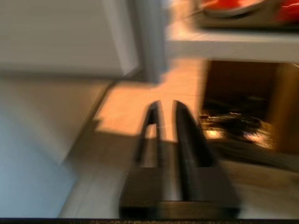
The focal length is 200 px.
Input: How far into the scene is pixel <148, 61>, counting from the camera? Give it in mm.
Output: That's 359 mm.
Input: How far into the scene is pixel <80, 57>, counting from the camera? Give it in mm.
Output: That's 338 mm.
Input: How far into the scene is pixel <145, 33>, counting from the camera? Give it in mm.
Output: That's 320 mm.
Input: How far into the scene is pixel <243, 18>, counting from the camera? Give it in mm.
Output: That's 357 mm.
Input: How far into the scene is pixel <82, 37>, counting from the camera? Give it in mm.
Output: That's 311 mm.
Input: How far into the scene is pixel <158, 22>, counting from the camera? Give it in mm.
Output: That's 317 mm.
